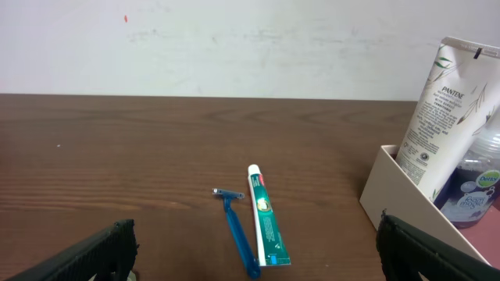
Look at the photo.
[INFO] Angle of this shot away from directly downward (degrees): 57
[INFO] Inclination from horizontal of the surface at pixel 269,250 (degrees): 10
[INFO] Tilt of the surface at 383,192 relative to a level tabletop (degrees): 88
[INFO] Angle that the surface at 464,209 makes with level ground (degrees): 89
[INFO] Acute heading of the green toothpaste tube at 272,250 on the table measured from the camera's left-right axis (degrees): 81
